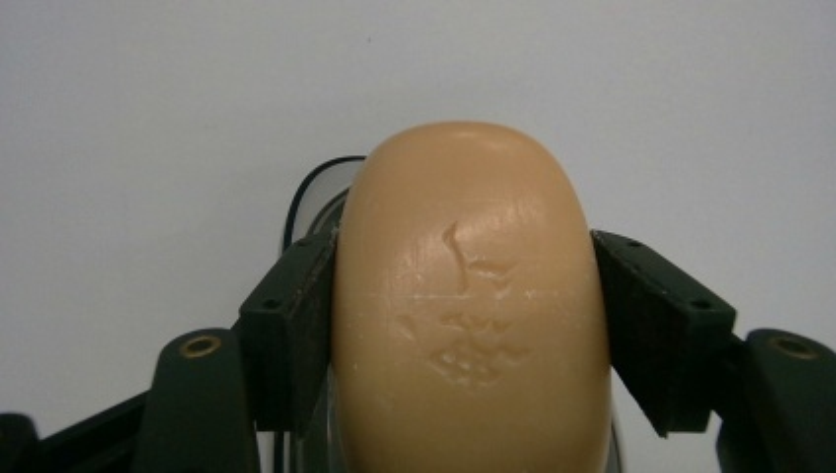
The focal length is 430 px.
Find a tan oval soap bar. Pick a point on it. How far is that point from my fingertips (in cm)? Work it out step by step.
Where the fingertips would meet: at (454, 265), depth: about 11.4 cm
Tan oval soap bar: at (472, 357), depth: about 7.5 cm
Ahead = object depth - fingertip depth = 7.5 - 11.4 = -3.9 cm
Right of the fingertips: about 0.0 cm
Down from the fingertips: about 1.4 cm
Straight-line distance = sqrt(ahead^2 + right^2 + down^2) = sqrt((-3.9)^2 + 0.0^2 + 1.4^2) = 4.1 cm
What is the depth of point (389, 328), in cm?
7.8
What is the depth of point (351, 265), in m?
0.085
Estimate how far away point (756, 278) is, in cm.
18.8
